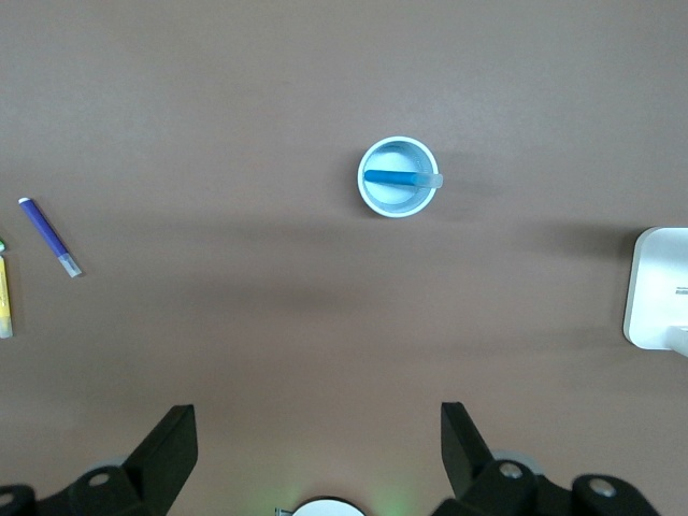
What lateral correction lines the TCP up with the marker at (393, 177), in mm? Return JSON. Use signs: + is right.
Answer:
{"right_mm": 71}
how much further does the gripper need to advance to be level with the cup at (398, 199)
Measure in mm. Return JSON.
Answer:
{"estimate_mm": 409}
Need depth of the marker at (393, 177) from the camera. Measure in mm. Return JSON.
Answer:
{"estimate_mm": 498}
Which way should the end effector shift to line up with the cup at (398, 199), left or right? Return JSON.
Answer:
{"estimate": "right"}
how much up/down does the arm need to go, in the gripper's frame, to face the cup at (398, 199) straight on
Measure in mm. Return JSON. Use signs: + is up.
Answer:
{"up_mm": 94}
